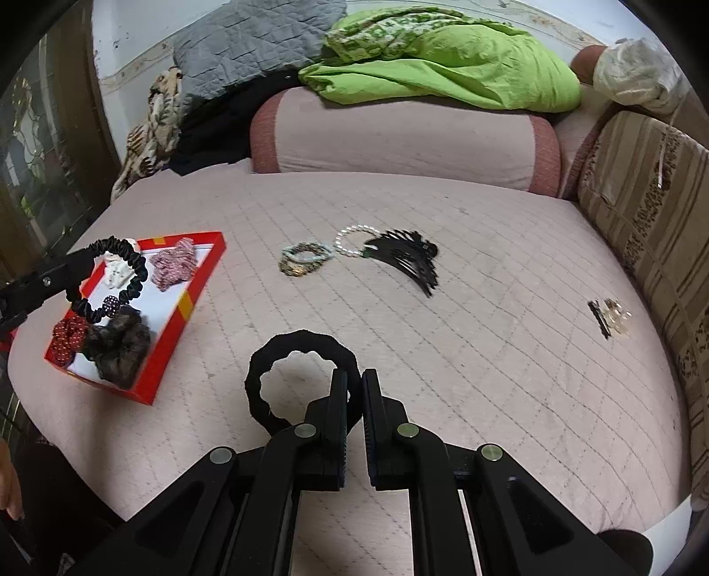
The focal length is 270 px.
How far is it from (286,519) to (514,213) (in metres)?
0.547

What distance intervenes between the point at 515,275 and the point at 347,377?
0.306 m

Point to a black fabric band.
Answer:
(301, 381)

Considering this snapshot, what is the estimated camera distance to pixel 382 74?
426 mm

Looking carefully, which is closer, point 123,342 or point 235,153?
point 123,342

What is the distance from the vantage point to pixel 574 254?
34.8 centimetres

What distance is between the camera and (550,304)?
28.1cm

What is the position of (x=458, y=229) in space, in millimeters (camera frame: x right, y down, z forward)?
(169, -118, 388)

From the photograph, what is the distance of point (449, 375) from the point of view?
0.772 ft

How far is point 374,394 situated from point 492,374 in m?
0.187

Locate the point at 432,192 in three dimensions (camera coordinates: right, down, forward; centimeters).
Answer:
(16.0, -22.0, 47.8)

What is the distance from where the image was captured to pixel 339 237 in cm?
37.7

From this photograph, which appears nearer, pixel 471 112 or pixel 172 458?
pixel 172 458

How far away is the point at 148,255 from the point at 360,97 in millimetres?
532

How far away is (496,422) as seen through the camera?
198mm

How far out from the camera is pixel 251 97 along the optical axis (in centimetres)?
53.8

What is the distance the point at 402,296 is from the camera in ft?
1.003
